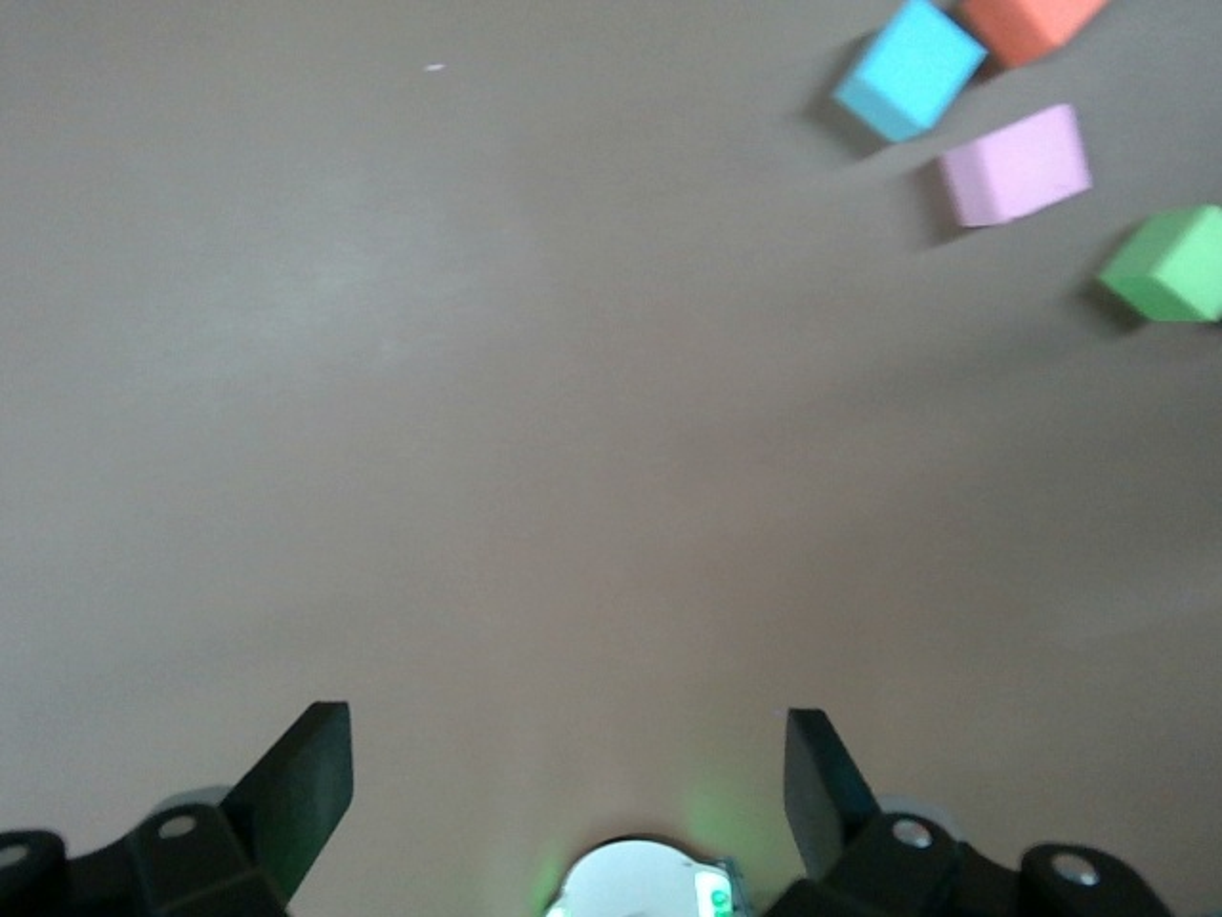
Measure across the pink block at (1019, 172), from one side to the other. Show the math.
Physical size ≈ 6.2 cm
Edge pixels: (1000, 128), (1036, 210)
Apparent size = √((1036 − 1000)² + (210 − 128)²) = 90 px
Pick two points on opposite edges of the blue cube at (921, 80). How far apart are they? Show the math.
Physical size ≈ 6.7 cm
Edge pixels: (872, 42), (950, 103)
Apparent size = √((950 − 872)² + (103 − 42)²) = 99 px
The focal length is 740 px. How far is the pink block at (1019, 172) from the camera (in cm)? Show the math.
Depth = focal length × physical size / apparent size = 740 × 6.2 / 90 = 51.0 cm
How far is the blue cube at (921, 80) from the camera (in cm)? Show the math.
Depth = focal length × physical size / apparent size = 740 × 6.7 / 99 = 50.1 cm
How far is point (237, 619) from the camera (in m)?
0.66
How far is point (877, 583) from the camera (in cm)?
65.3
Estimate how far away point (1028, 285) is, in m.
0.59
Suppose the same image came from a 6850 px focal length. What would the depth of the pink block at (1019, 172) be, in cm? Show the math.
Depth = focal length × physical size / apparent size = 6850 × 6.2 / 90 = 471.9 cm
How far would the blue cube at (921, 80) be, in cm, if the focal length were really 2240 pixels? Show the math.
Depth = focal length × physical size / apparent size = 2240 × 6.7 / 99 = 151.6 cm
